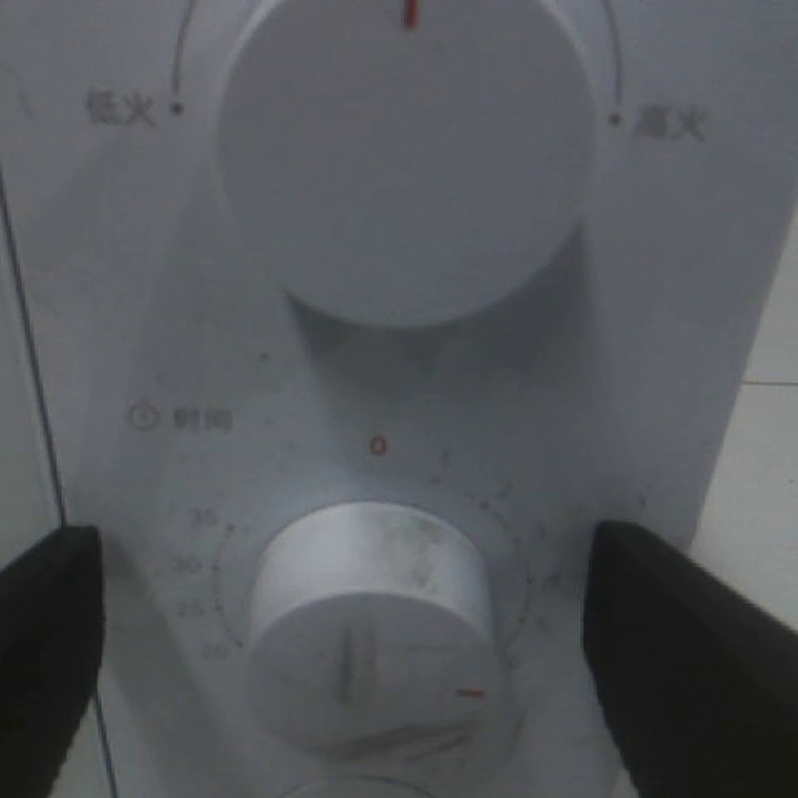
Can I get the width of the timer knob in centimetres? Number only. 3.5
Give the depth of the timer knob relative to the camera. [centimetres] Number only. 11.3
